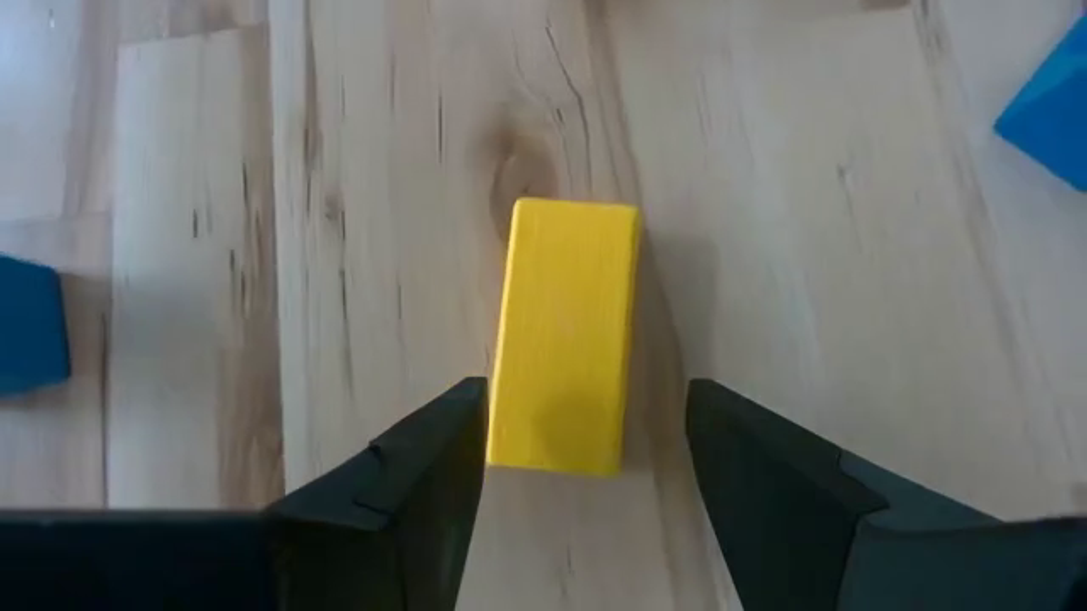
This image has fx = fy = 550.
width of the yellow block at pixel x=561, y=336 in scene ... 2.8 centimetres
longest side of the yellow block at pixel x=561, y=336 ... 5.7 centimetres
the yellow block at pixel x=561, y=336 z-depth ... 11.6 centimetres
